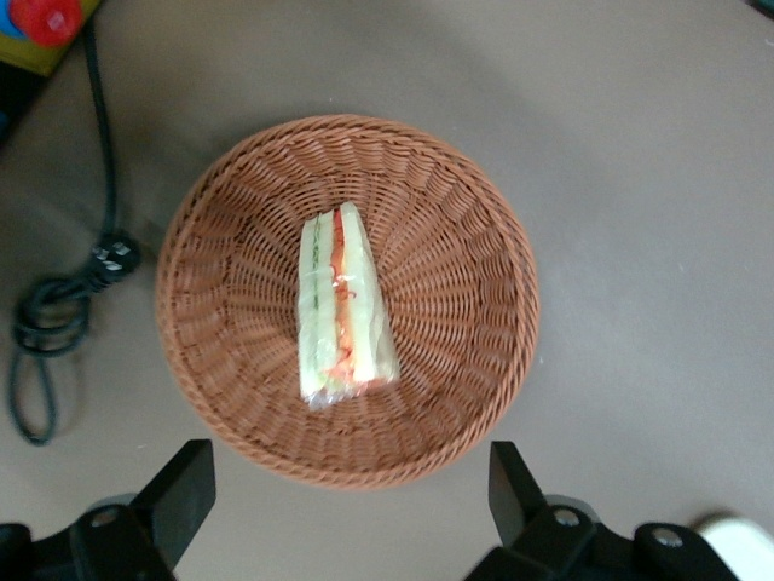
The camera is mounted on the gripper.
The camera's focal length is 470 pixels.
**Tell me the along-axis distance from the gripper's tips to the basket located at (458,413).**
Close to 21.0 centimetres.

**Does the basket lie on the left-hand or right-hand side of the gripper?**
Right for the basket.

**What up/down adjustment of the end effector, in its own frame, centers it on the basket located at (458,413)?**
Shift 7.9 centimetres down.

